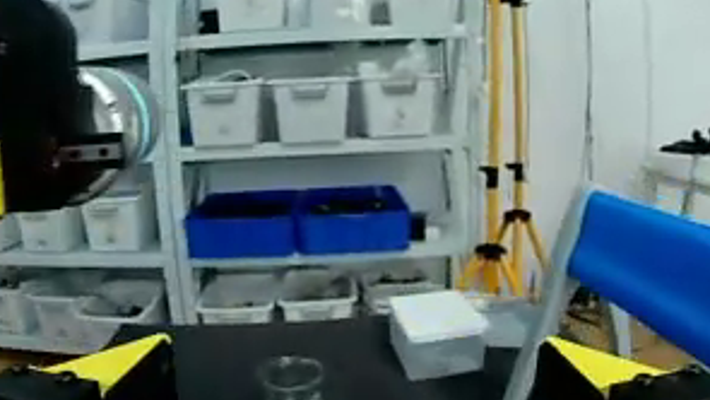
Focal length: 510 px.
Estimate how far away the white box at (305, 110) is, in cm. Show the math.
True size ≈ 25.5 cm
Edge pixels: (275, 110), (347, 110)
Size in pixels = 347 - 275 = 72 px
Distance from the camera = focal length * true size / size in pixels = 510 * 25.5 / 72 = 180.6 cm
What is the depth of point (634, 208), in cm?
31.4
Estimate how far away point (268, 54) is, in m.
2.21
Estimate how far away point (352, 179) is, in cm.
243.7
